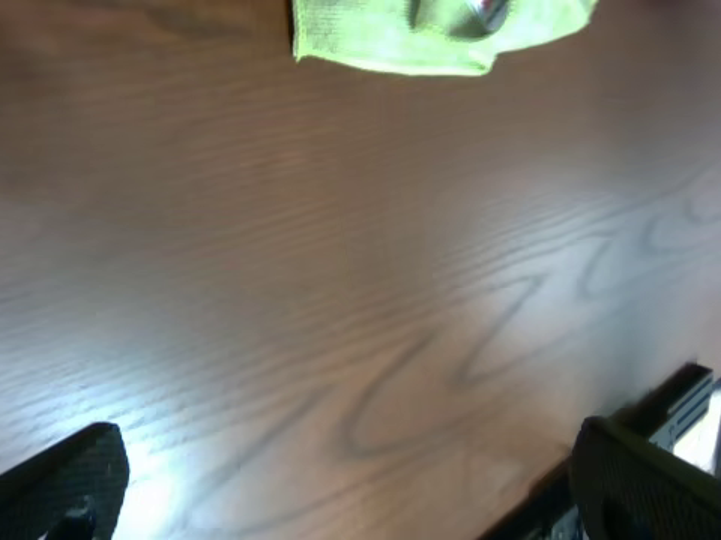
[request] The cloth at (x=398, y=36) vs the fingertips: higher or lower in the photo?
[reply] Higher.
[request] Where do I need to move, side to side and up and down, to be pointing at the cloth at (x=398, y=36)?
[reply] Right by 2.8 cm, up by 7.1 cm.
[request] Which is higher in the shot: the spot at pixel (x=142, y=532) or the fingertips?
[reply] The fingertips.
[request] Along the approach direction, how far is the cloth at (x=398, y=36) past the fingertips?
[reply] 18.8 cm.
